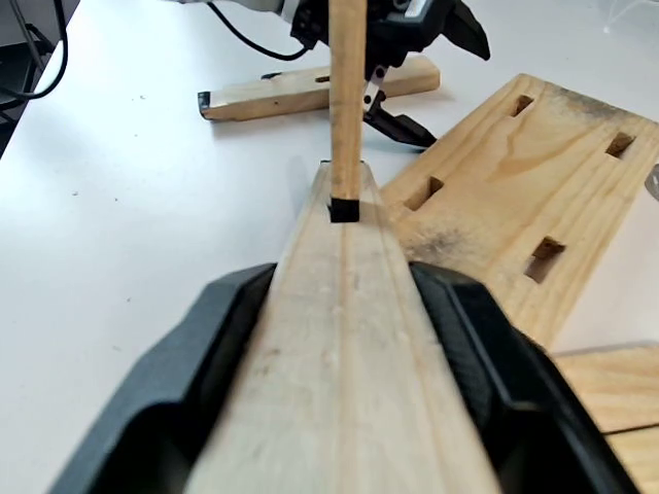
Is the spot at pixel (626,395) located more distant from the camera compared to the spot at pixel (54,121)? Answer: No.
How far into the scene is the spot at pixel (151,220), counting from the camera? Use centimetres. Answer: 24.7 cm.
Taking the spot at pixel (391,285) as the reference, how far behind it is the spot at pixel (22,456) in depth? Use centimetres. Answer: 8.4 cm.
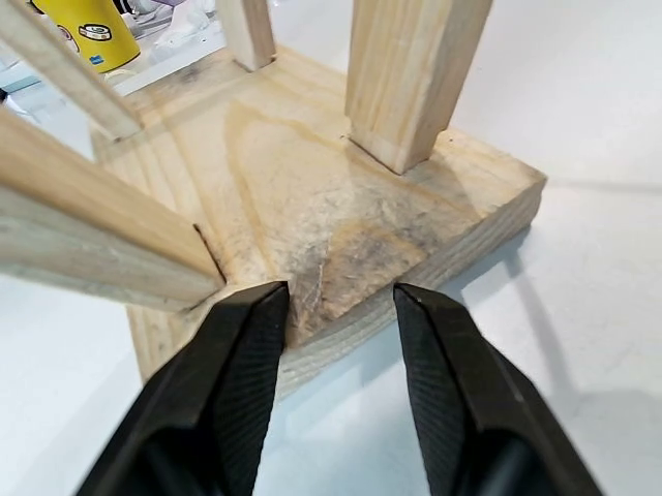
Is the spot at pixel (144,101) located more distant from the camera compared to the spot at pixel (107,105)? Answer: Yes.
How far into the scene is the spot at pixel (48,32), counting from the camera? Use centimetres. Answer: 14.4 cm.
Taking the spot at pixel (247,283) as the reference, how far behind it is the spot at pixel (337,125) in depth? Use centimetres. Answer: 3.9 cm.
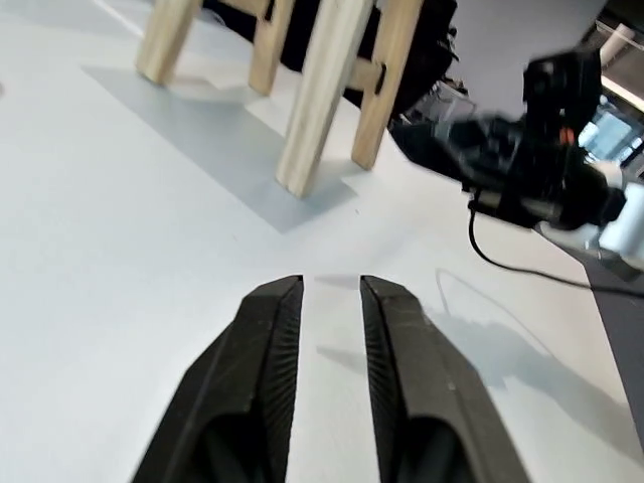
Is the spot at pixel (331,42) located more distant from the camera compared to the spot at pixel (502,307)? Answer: No.
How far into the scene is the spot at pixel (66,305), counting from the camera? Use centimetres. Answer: 14.5 cm.
